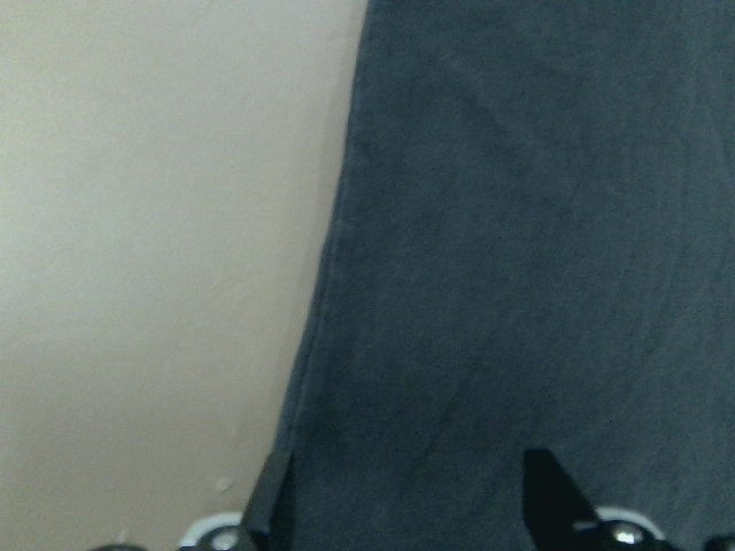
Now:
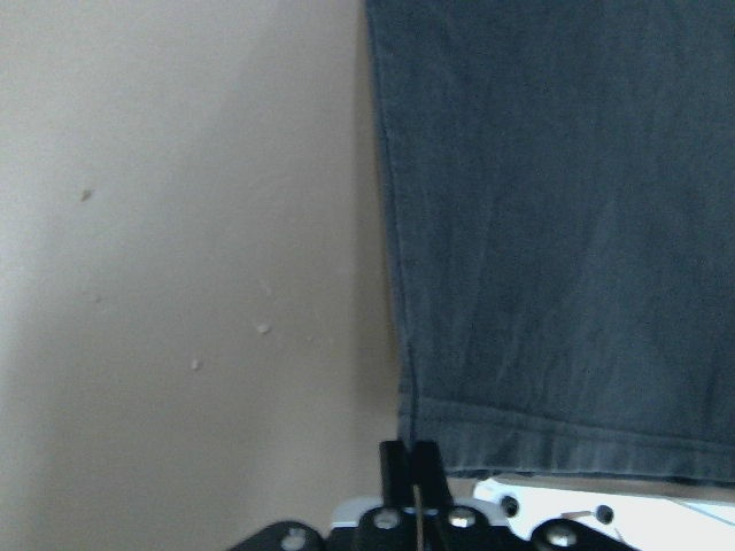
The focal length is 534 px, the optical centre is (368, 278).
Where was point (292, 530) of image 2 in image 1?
on the gripper
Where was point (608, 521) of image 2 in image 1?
out of view
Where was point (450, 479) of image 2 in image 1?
out of view
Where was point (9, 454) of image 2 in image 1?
out of view
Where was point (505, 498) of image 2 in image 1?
out of view
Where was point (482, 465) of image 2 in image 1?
out of view
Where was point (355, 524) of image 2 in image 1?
on the gripper
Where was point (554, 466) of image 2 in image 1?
out of view
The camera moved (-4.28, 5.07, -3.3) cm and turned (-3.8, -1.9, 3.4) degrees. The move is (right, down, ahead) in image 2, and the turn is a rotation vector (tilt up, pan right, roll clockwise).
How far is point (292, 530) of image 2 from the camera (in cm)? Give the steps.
In image 1: it moves with the camera, so can't triangulate
Estimated depth ≈ 10.6 cm
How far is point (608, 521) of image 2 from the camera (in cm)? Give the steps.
In image 1: out of view, so can't triangulate
Estimated depth ≈ 20.1 cm
